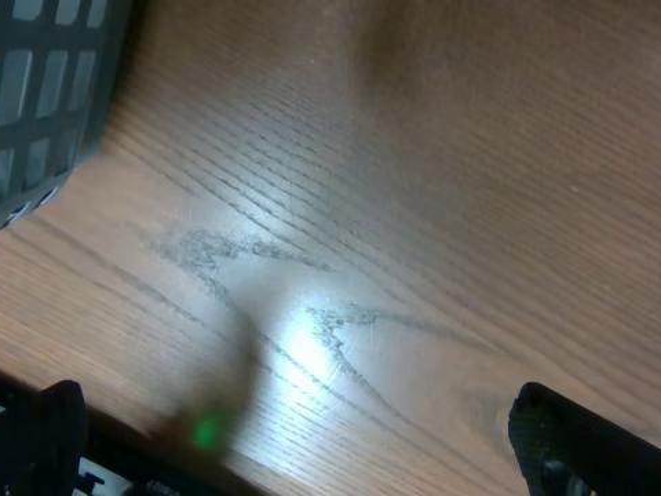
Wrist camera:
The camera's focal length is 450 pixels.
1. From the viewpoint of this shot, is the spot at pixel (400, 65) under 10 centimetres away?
No.
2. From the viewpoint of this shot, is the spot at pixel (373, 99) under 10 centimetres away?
No.
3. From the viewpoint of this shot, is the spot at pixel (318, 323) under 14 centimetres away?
No.
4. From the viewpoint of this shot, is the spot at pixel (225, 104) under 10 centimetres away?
No.
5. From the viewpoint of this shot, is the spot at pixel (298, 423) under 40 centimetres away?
Yes.
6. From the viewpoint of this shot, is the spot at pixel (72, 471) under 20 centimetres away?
Yes.
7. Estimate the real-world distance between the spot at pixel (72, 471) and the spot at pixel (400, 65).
About 20.9 centimetres.
